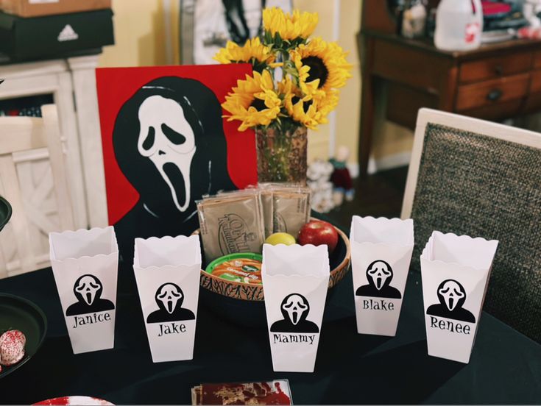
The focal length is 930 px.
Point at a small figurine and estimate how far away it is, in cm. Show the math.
Pixel: (341, 176)
Endpoints: (340, 145), (341, 203)
Span in the image = √((341 − 340)² + (203 − 145)²) = 58 px
Real span ≈ 24.6 cm
Distance from the camera = focal length × real span ÷ span in the image = 930 × 24.6 ÷ 58 = 394.4 cm
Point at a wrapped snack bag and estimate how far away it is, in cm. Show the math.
Pixel: (231, 223)
Endpoints: (204, 249), (259, 196)
Span in the image = √((259 − 204)² + (249 − 196)²) = 76 px
Real span ≈ 14.0 cm
Distance from the camera = focal length × real span ÷ span in the image = 930 × 14.0 ÷ 76 = 171.3 cm
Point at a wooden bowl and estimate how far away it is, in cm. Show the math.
Pixel: (257, 290)
Endpoints: (204, 287), (349, 258)
Span in the image = √((349 − 204)² + (287 − 258)²) = 148 px
Real span ≈ 24.8 cm
Distance from the camera = focal length × real span ÷ span in the image = 930 × 24.8 ÷ 148 = 155.8 cm
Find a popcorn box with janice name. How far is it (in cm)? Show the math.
Pixel: (87, 285)
Endpoints: (81, 229), (93, 350)
Span in the image = √((93 − 81)² + (350 − 229)²) = 122 px
Real span ≈ 19.7 cm
Distance from the camera = focal length × real span ÷ span in the image = 930 × 19.7 ÷ 122 = 150.2 cm
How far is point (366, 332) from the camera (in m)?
1.591
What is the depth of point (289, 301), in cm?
144.0
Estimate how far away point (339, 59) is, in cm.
168.7
